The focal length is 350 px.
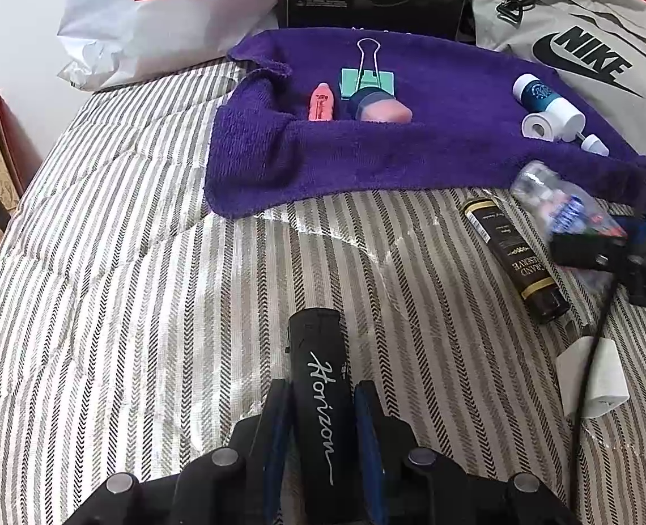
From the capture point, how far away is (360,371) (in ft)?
0.422

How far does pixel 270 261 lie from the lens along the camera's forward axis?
0.158 meters

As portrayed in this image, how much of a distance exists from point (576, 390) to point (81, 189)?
0.303 meters

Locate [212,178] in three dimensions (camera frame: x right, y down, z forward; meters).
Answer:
(-0.052, -0.041, 0.157)

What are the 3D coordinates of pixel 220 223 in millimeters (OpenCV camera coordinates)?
(-53, -21, 173)

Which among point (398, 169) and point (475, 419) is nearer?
point (475, 419)

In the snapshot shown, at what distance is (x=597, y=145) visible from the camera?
22.9cm

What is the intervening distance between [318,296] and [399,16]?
37.2 centimetres

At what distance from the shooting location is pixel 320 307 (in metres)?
0.145

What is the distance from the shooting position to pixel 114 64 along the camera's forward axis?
0.263 metres

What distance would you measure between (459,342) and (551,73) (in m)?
0.375

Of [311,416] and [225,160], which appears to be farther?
[225,160]

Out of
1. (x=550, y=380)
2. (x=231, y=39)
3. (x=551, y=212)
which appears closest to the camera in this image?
(x=550, y=380)

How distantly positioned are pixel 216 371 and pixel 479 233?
0.150 meters

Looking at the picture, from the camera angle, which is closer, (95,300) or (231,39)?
(95,300)

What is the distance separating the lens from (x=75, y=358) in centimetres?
12.5

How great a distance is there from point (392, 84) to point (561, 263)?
0.182 metres

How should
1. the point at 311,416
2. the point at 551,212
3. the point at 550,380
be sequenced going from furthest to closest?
the point at 551,212 → the point at 550,380 → the point at 311,416

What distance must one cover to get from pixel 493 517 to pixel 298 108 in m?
0.251

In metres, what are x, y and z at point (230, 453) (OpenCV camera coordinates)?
(-0.022, 0.045, 0.071)

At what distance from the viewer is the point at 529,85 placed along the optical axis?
0.865 ft

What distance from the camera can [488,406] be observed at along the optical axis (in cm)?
11.9

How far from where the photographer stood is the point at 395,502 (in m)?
0.059
